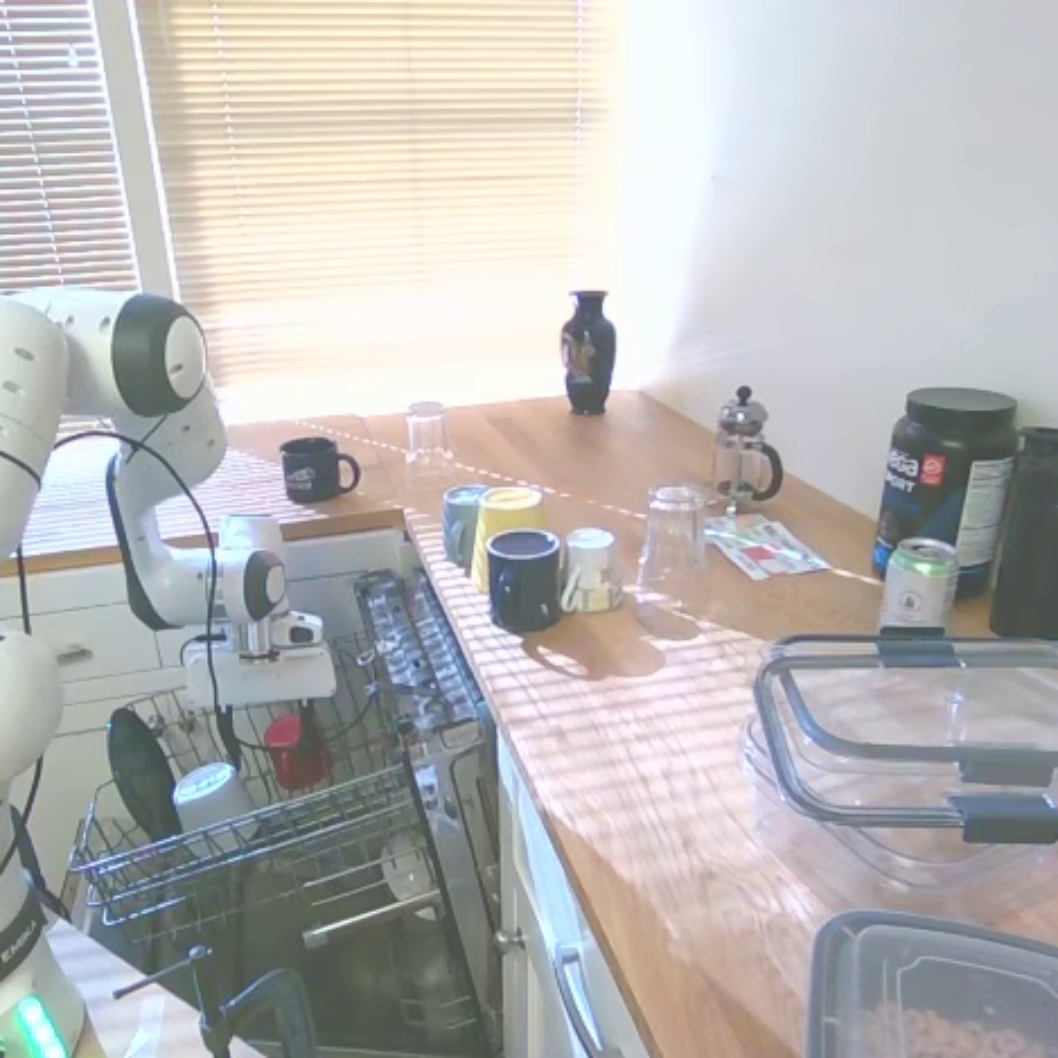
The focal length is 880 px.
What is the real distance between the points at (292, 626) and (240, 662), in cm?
9.0
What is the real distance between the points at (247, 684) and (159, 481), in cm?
37.2
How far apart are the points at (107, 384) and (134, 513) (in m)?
0.273
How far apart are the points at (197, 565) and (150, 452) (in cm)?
21.1
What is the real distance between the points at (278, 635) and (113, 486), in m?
0.310
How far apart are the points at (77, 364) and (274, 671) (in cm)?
57.2
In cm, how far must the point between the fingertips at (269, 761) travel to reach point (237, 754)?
4.5
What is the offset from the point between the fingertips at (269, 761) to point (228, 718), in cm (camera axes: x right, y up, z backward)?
-5.0, 6.4, 2.5
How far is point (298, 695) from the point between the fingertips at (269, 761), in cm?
10.5
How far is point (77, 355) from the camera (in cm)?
71.0
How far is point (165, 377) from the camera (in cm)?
71.3
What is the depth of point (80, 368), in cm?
71.3
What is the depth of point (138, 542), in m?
1.004
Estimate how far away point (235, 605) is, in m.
1.047
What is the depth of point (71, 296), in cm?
72.7
